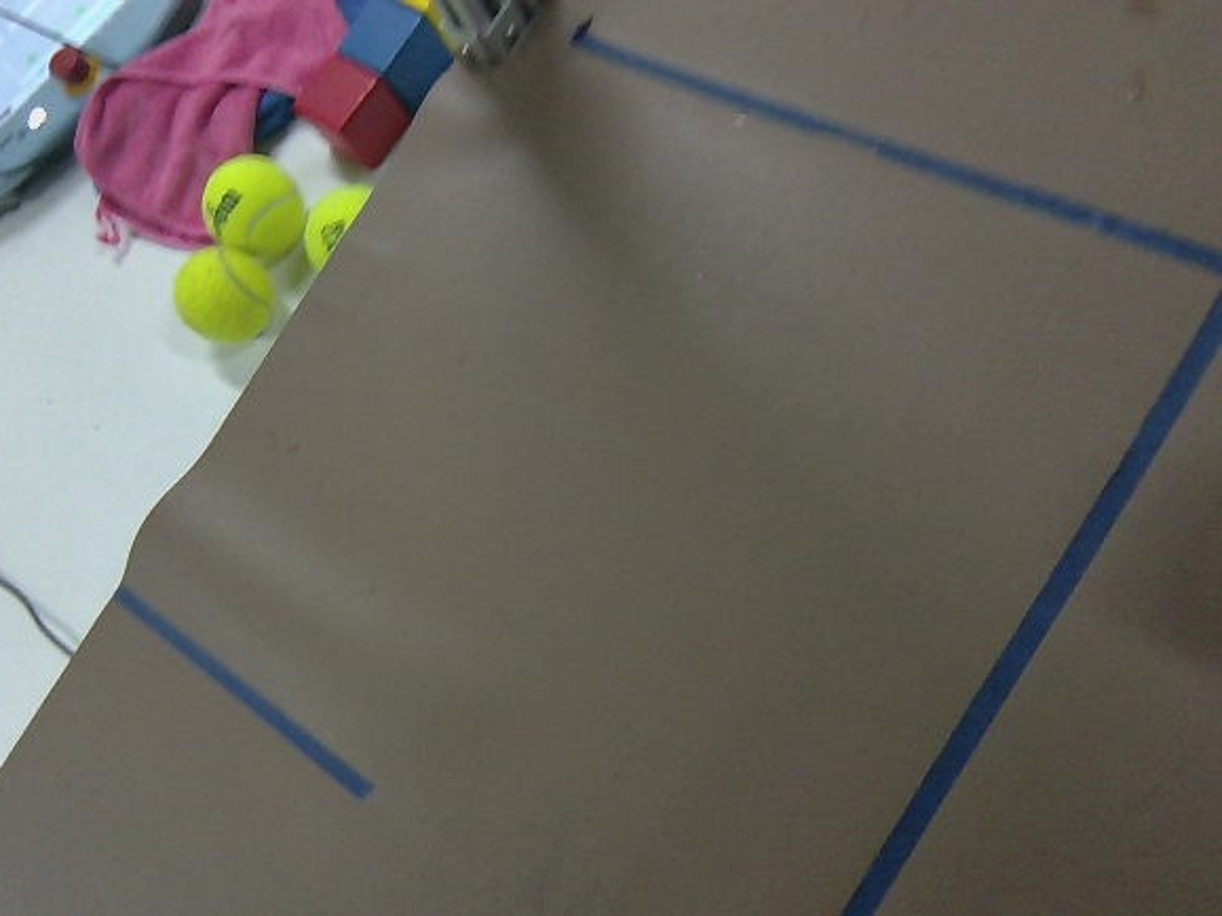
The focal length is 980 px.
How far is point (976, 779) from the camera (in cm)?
38.8
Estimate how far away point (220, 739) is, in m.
0.497
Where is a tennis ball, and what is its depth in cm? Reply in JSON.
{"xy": [254, 205], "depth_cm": 64.7}
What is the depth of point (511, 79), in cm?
54.0
